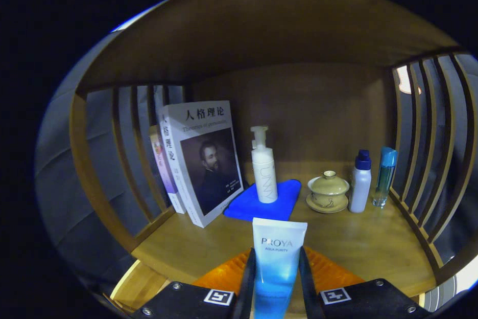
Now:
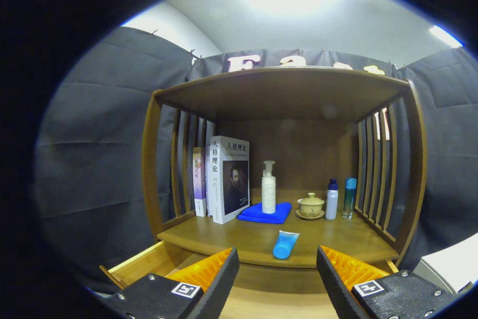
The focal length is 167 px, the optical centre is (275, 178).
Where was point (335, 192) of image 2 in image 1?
[367, 174]
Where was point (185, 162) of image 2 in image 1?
[140, 150]
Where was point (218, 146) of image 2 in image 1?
[168, 121]
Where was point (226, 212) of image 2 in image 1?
[205, 210]
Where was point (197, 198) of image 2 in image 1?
[170, 192]
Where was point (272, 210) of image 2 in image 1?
[272, 198]
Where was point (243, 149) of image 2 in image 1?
[218, 113]
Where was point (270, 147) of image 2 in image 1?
[264, 105]
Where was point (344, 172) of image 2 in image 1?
[376, 137]
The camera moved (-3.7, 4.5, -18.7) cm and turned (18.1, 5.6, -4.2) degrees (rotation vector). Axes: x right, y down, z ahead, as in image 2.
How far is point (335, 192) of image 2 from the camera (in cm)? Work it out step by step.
Same point in image 1: (367, 174)
Lens distortion: too large to triangulate
Depth by eye ~ 45.4 cm
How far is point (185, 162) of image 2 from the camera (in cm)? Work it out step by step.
Same point in image 1: (140, 150)
Lens distortion: too large to triangulate
Depth by eye ~ 42.2 cm
